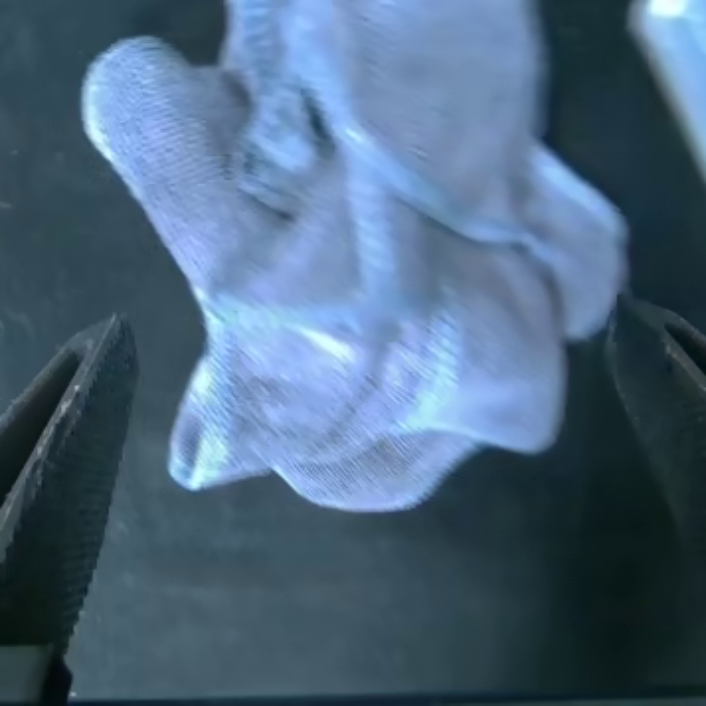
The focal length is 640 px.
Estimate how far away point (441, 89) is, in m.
0.15
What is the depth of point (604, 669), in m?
0.23
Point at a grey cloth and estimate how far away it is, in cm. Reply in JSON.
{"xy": [396, 244], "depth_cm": 15.4}
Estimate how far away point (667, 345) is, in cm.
10.0
